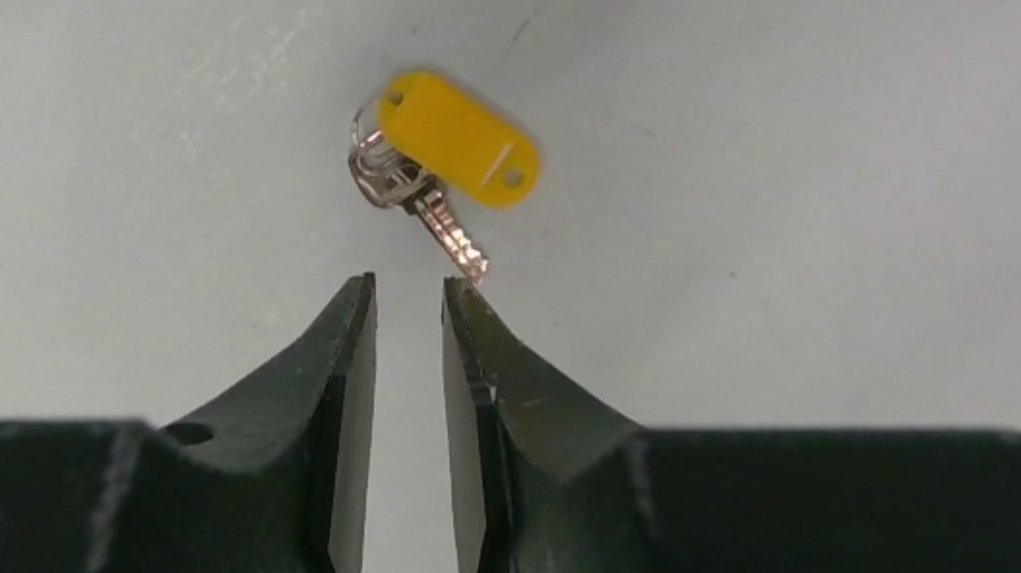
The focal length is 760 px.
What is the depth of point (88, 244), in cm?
21.5
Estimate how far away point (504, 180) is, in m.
0.209
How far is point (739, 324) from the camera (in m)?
0.230
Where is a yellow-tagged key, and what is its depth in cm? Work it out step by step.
Position in the image: (433, 122)
Edges: (386, 91), (529, 187)
Size in the image = √((529 − 386)² + (187 − 91)²) = 172 px
Real size ≈ 4.8 cm
Distance from the camera = focal length × real size / size in the image = 760 × 4.8 / 172 = 21.2 cm
